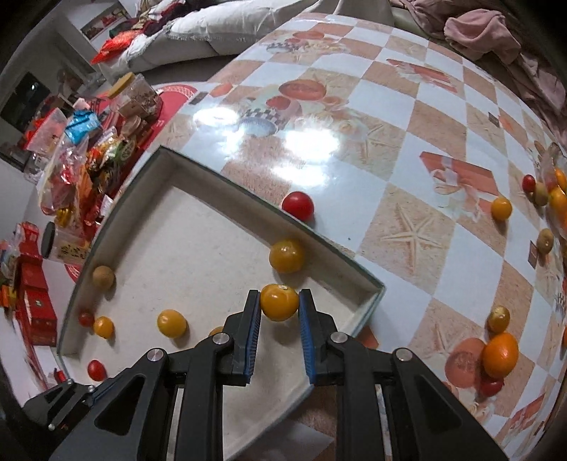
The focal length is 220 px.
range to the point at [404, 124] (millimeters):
158
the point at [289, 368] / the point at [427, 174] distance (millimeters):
182
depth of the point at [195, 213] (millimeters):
172
